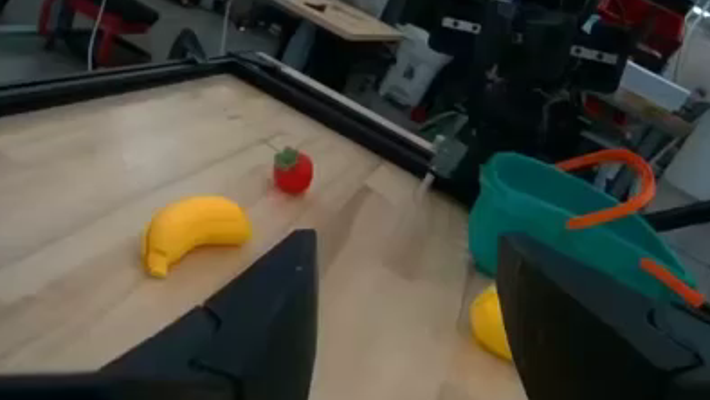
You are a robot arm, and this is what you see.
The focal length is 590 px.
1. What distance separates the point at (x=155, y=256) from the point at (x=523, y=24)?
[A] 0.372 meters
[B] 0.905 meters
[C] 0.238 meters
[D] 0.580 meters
A
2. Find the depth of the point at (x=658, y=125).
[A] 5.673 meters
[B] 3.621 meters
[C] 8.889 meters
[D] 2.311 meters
D
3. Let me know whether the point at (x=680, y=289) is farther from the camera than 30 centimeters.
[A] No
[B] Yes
B
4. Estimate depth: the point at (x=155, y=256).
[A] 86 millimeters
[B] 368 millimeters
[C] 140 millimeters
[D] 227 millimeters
B
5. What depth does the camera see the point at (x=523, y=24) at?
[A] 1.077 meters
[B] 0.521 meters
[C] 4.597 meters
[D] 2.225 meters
B
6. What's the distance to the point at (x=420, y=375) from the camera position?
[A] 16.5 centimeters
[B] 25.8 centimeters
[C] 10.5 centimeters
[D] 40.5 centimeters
D
